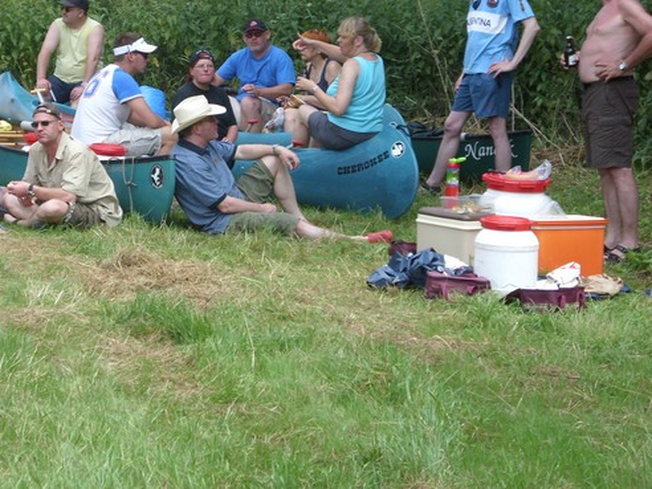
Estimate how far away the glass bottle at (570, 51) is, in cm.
1620.0
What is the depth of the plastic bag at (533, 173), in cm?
1560.0
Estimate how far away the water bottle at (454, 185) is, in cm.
1540.0
